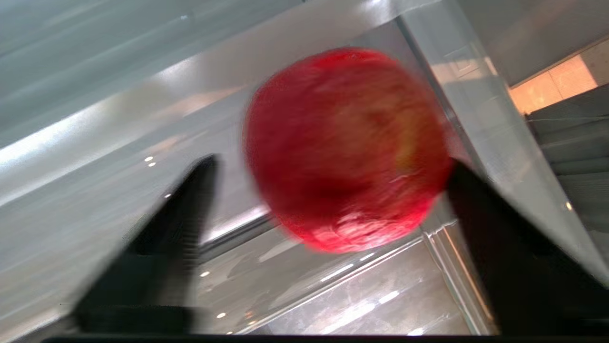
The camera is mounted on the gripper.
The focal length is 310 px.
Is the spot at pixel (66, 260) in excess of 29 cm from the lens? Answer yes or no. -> No.
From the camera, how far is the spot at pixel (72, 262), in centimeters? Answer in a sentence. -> The range from the camera to the spot at pixel (72, 262) is 17.2 cm.
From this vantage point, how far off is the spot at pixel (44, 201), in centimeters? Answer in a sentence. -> The spot at pixel (44, 201) has a depth from the camera of 16.5 cm.
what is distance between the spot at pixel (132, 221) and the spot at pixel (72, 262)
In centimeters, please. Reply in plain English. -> Straight-line distance, the spot at pixel (132, 221) to the spot at pixel (72, 262): 4.1 cm.
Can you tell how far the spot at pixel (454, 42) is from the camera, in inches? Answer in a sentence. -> The spot at pixel (454, 42) lies at roughly 4.6 in from the camera.
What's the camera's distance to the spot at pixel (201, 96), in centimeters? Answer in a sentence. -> The range from the camera to the spot at pixel (201, 96) is 11.1 cm.
